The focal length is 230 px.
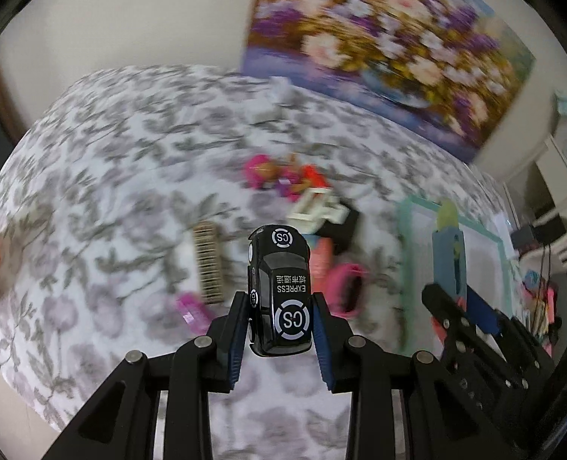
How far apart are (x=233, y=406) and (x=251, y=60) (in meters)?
0.54

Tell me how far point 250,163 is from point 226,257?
108 mm

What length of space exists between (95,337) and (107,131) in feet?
1.03

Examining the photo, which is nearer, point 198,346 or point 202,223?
point 198,346

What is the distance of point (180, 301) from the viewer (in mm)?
193

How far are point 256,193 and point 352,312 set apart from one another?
0.566 feet

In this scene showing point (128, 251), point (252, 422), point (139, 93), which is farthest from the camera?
point (139, 93)

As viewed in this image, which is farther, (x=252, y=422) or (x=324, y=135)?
(x=324, y=135)

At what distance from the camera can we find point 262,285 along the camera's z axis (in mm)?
106

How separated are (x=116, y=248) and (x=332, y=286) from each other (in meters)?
0.23

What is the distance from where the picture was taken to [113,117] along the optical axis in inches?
11.41

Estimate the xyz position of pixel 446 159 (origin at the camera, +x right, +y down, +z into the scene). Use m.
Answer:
(0.376, -0.167, 0.418)

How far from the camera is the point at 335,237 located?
23.5 cm

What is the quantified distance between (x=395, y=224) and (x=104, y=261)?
0.37 metres

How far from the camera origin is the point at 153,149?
0.894 ft

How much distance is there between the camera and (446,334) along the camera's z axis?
10.7cm

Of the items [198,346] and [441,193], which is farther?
[441,193]

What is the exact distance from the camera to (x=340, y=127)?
363mm

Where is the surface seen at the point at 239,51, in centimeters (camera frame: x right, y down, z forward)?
(-8.8, -37.6, 37.0)

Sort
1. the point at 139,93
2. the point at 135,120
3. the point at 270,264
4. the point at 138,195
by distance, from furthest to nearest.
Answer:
the point at 139,93 > the point at 135,120 > the point at 138,195 > the point at 270,264

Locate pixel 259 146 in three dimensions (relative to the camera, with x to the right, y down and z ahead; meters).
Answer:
(-0.033, -0.117, 0.306)

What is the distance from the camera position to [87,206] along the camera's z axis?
0.710ft

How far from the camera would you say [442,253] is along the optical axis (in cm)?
14.2
